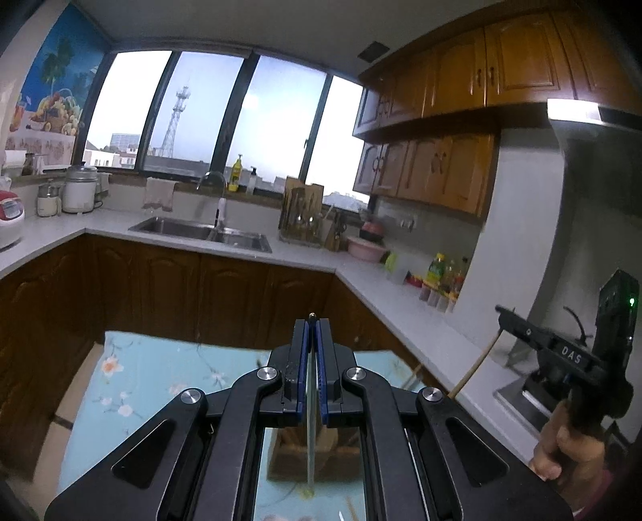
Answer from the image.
- measured depth of the point at (341, 235) (metres): 1.77
- camera range to the point at (411, 140) (metres): 1.24
- 3D distance between the point at (411, 140) and the point at (341, 235) (metres): 0.83
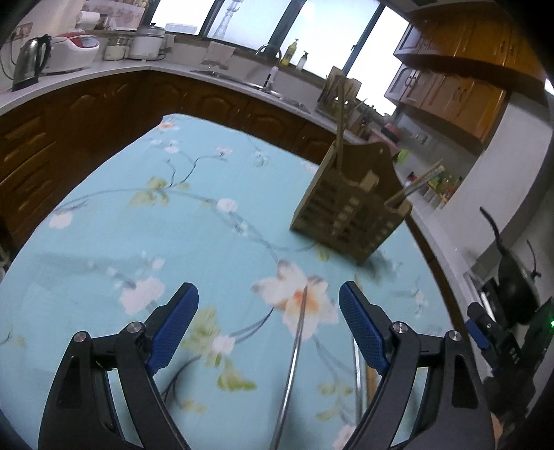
- measured depth of the wooden utensil holder near (350, 208) (metres): 0.29
- camera range to the point at (355, 54) (metres): 1.32
- 3D distance between the metal chopstick near (294, 353) and the floral blue tablecloth near (173, 222) (metres): 0.20
